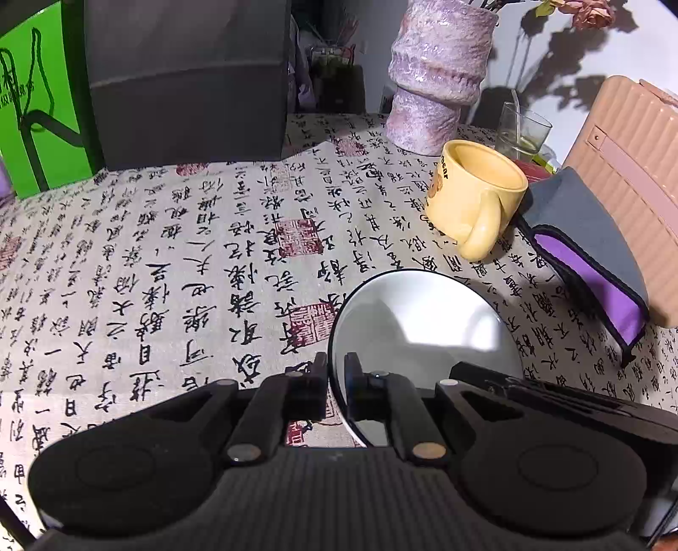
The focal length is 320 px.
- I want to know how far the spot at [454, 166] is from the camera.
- 26.9 cm
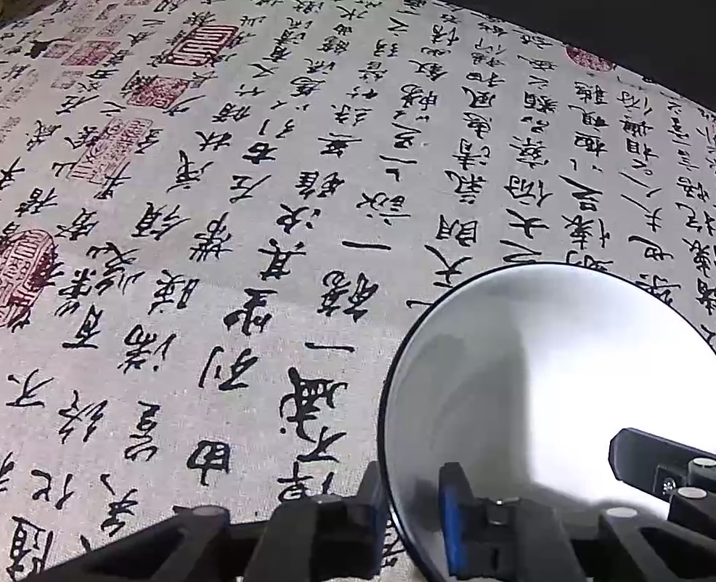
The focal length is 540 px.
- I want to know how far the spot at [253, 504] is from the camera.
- 17.2 cm
